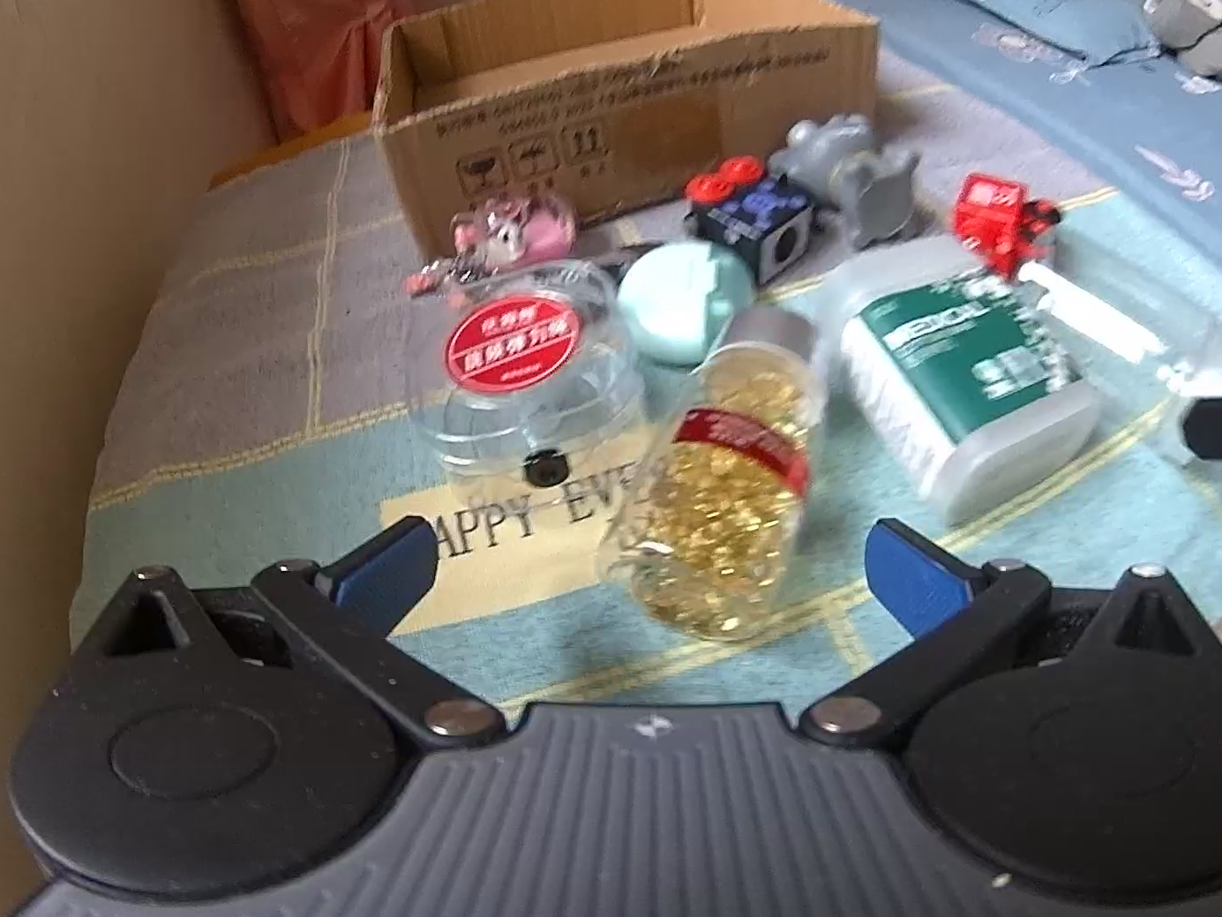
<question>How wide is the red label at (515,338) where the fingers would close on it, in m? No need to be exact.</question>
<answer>roughly 0.05 m</answer>
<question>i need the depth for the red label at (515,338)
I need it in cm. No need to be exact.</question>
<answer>roughly 21 cm</answer>
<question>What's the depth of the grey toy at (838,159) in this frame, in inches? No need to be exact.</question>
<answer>roughly 11 in</answer>
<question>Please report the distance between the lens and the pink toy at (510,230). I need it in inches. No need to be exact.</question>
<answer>roughly 11 in</answer>
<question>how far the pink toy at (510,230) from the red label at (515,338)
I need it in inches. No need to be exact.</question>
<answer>roughly 3 in</answer>
